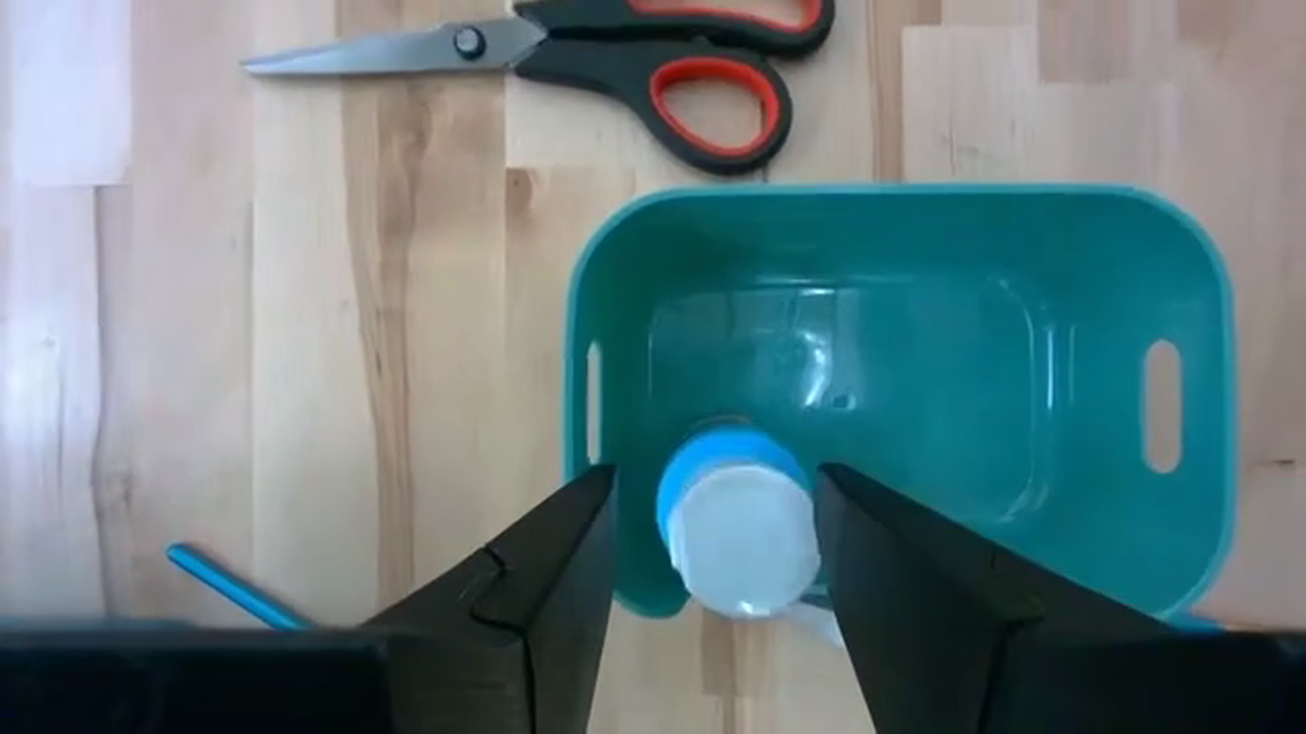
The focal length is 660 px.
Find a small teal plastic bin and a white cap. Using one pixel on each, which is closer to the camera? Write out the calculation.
Small teal plastic bin: pixel (896, 198), depth ~ 15.9 cm
White cap: pixel (737, 541), depth ~ 11.3 cm
Comparison: 11.3 < 15.9
Closer to the camera: white cap
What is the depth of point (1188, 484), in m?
0.159
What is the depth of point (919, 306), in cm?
20.9
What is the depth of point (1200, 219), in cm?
21.0
